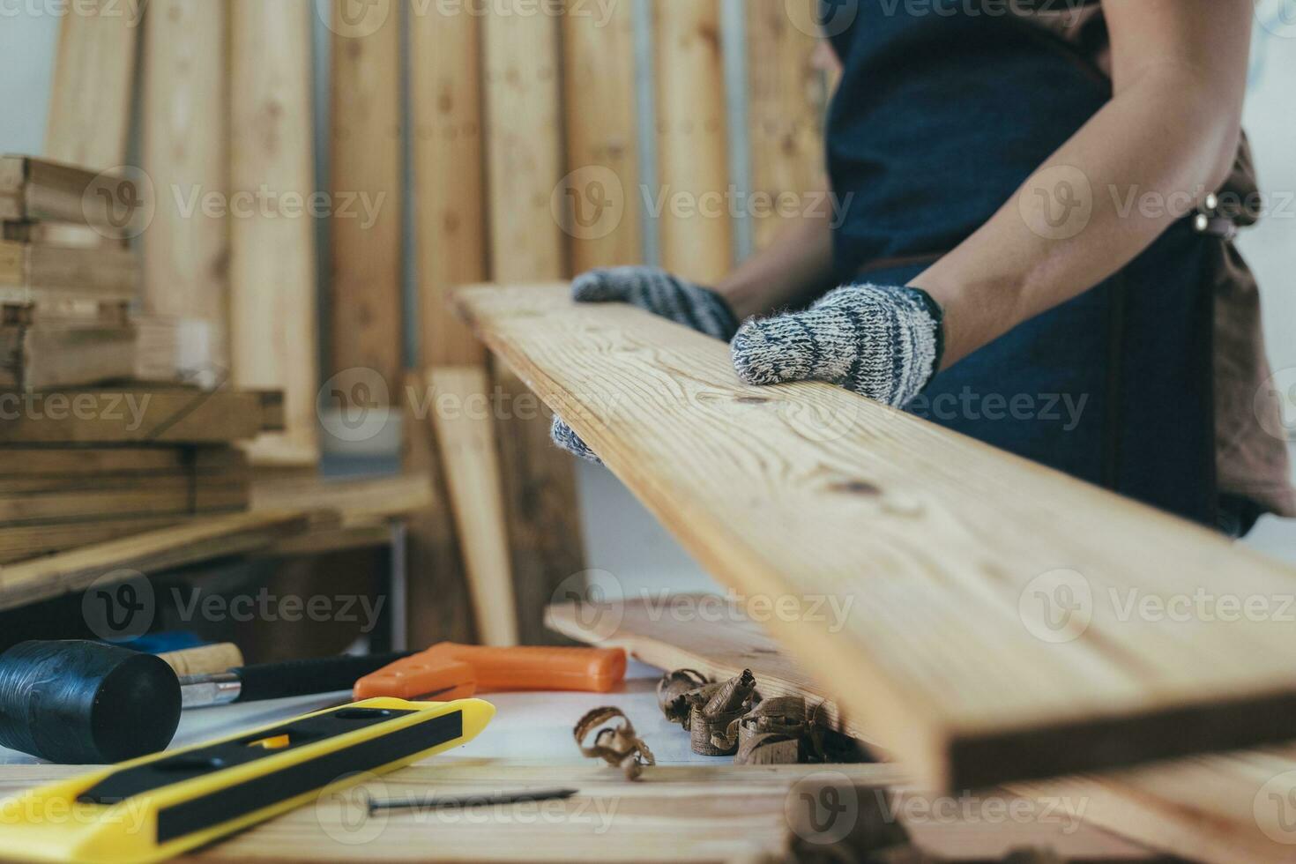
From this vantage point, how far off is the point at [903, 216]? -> 1.43 m
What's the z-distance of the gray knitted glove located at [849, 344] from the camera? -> 1.00 m
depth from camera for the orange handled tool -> 1.11 m
